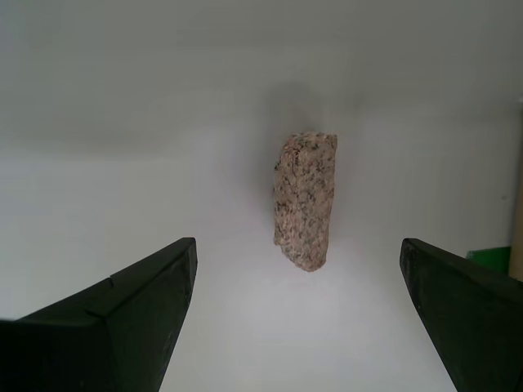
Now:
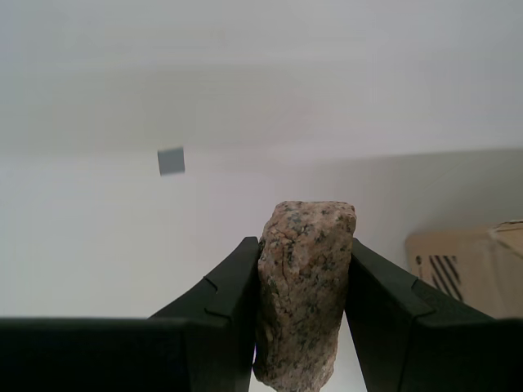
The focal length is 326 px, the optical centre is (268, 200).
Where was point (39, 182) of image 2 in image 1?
out of view
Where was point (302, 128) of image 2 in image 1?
out of view
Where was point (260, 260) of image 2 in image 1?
on the gripper
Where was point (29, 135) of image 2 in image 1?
out of view
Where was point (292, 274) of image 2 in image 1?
moved
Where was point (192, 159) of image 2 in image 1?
out of view
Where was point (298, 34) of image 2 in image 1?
out of view
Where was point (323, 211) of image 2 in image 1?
moved
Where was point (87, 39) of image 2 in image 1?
out of view
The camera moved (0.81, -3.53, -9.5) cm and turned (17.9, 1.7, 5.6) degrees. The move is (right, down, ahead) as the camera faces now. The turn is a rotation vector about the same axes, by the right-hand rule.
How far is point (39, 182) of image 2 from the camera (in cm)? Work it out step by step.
In image 1: out of view, so can't triangulate
Depth by eye ≈ 23.8 cm
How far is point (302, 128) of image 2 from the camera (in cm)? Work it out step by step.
In image 1: out of view, so can't triangulate
Depth by eye ≈ 27.0 cm
